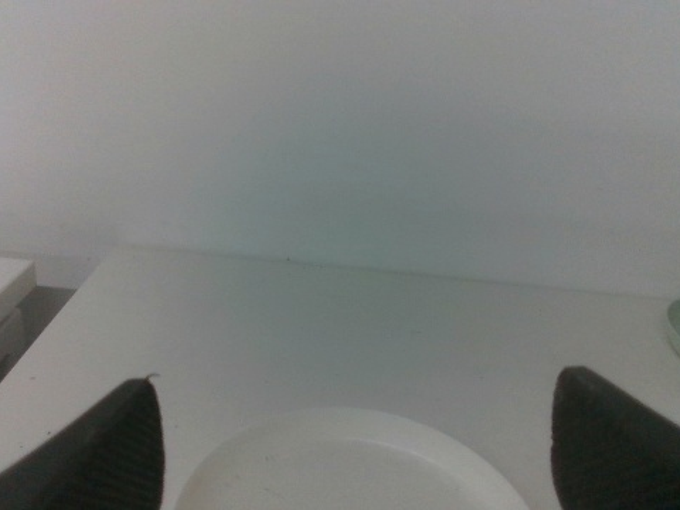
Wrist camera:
point (615, 36) to point (609, 479) depth separation: 46.8 centimeters
distance from point (609, 479) to point (374, 295): 51.6 centimeters
depth to point (87, 381): 44.4 centimeters
point (264, 89) depth value: 59.0 centimeters
point (16, 34) depth: 57.4 centimeters
